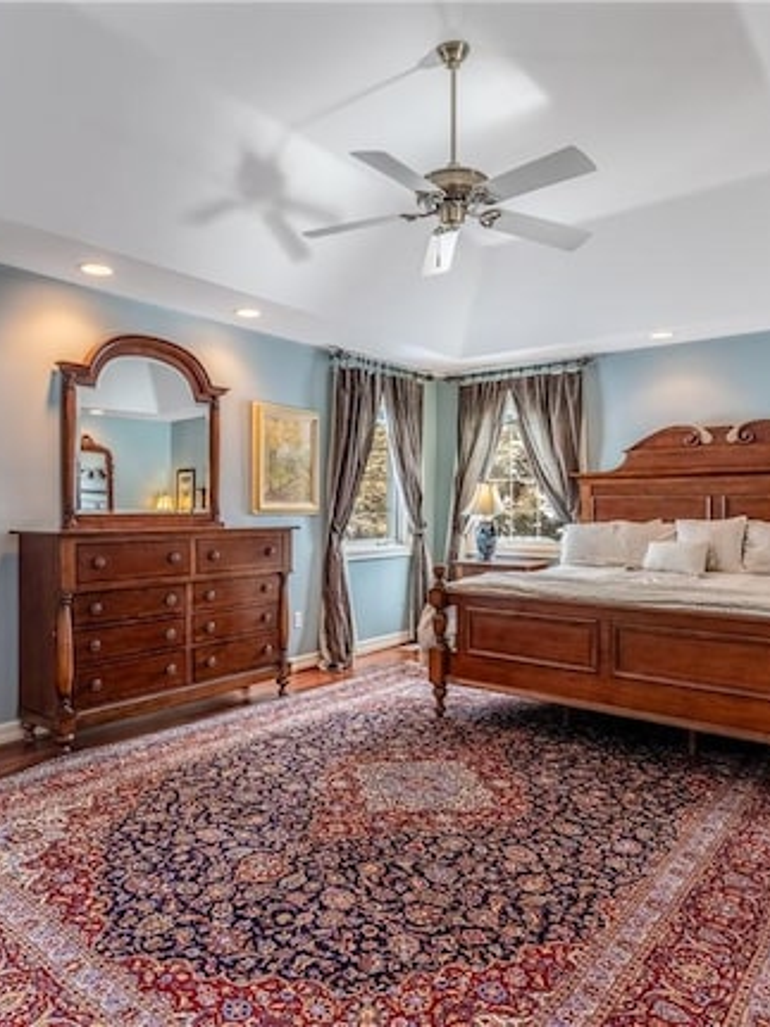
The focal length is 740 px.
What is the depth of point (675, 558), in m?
4.535
